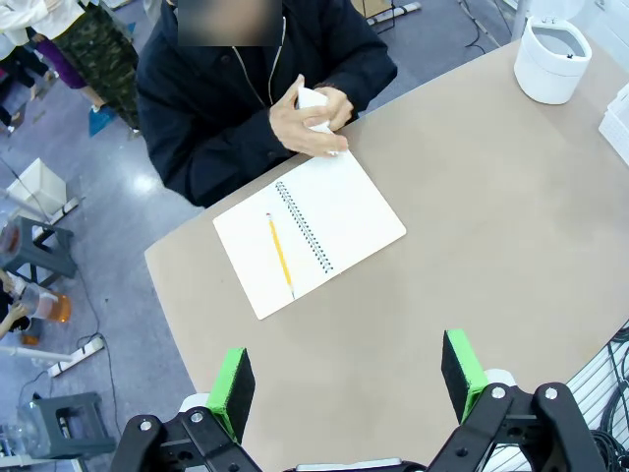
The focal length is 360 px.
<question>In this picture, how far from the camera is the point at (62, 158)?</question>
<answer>approximately 2.102 meters</answer>
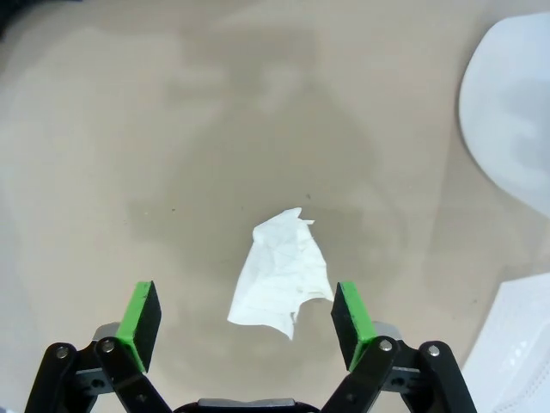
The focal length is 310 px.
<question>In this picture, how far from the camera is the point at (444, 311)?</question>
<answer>approximately 0.244 meters</answer>
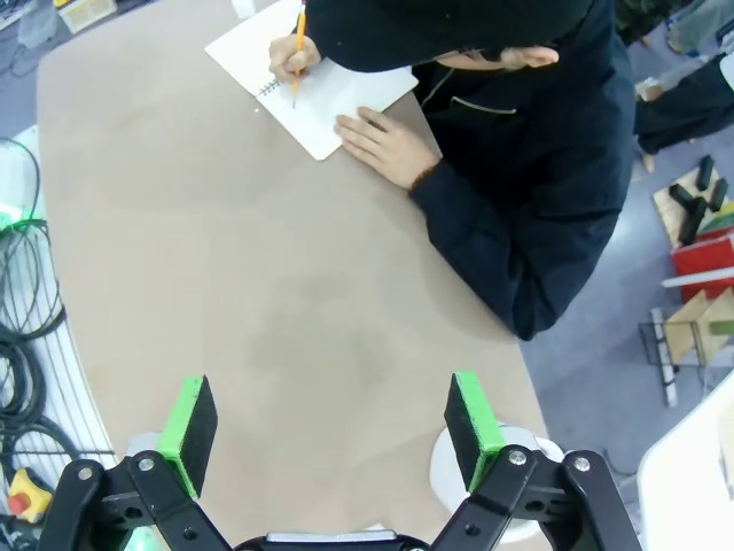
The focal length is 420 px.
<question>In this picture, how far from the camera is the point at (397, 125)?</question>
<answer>approximately 0.555 meters</answer>
